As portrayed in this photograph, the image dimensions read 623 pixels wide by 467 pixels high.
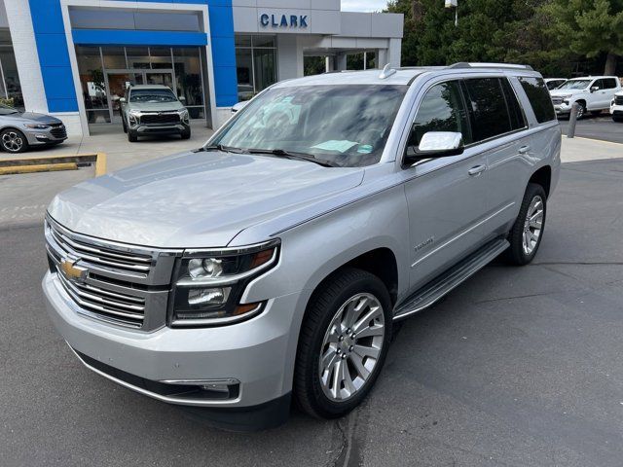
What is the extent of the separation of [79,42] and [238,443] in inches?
737

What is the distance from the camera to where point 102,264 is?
2400mm

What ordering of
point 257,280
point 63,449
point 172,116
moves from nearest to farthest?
point 257,280, point 63,449, point 172,116

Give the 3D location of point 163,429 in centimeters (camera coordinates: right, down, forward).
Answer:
(-84, 111, 280)

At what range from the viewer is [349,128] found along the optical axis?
339cm

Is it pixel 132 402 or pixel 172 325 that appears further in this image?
pixel 132 402

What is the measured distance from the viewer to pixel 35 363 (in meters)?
3.51

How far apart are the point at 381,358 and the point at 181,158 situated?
81.8 inches

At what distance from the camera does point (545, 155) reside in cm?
512

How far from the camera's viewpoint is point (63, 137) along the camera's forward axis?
14.9m

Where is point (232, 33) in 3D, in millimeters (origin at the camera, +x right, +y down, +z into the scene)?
(-3251, -8198, 20344)

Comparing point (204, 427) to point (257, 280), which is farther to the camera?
point (204, 427)

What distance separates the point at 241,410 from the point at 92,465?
2.97 feet

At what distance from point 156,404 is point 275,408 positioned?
3.36ft

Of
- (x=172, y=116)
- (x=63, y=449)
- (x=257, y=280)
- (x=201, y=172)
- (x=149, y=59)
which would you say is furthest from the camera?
(x=149, y=59)

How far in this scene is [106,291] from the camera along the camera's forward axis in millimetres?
2404

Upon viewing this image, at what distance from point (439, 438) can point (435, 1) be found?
50.6 metres

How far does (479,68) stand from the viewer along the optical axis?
14.2 feet

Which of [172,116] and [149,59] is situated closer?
[172,116]

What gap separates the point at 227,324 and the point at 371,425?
1155 mm

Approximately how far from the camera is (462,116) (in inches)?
153

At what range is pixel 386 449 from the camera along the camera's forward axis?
2615 millimetres

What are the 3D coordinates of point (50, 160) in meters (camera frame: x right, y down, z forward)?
(-6.76, -1.90, 12.84)
